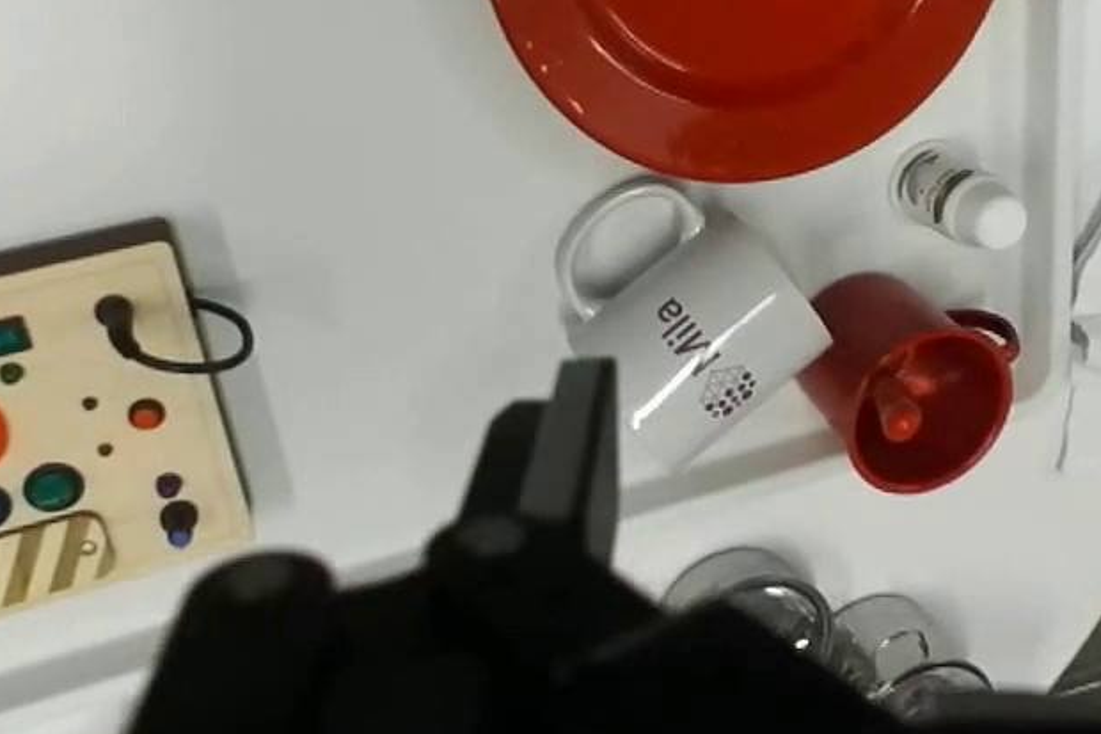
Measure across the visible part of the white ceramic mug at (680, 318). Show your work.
Physical size ≈ 12.2 cm
Opposite edges: (590, 205), (751, 408)
Size in the image = √((751 − 590)² + (408 − 205)²) = 259 px
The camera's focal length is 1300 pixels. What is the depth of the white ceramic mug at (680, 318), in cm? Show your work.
Distance from the camera = focal length × physical size / size in the image = 1300 × 12.2 / 259 = 61.2 cm
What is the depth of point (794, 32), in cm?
60.9
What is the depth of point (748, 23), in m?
0.599
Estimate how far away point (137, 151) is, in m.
0.526
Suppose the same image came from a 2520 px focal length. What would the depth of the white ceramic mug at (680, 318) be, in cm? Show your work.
Distance from the camera = focal length × physical size / size in the image = 2520 × 12.2 / 259 = 118.7 cm
